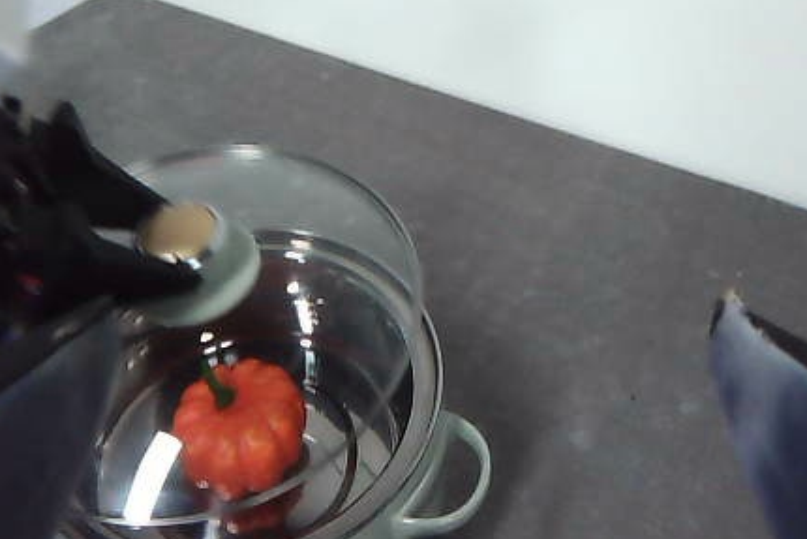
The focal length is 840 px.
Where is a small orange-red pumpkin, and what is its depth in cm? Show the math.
Location: (239, 423)
Edge pixels: (182, 447), (307, 407)
Apparent span = sqrt((307 - 182)**2 + (447 - 407)**2) = 131 px
Actual span ~ 7.6 cm
Depth = focal length * actual span / apparent span = 840 * 7.6 / 131 = 48.7 cm
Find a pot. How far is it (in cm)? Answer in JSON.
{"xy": [423, 461], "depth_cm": 45.6}
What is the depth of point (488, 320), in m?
0.704
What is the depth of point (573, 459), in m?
0.606
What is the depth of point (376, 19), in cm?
95.2
